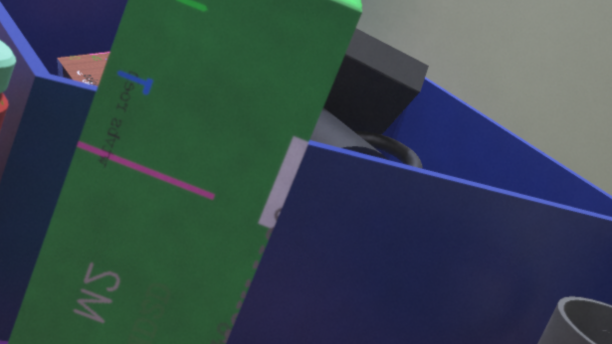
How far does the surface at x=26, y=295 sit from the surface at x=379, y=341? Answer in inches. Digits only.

10.1

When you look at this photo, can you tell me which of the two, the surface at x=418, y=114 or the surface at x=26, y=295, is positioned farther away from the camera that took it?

surface at x=418, y=114

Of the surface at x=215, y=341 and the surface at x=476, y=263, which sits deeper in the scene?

surface at x=476, y=263

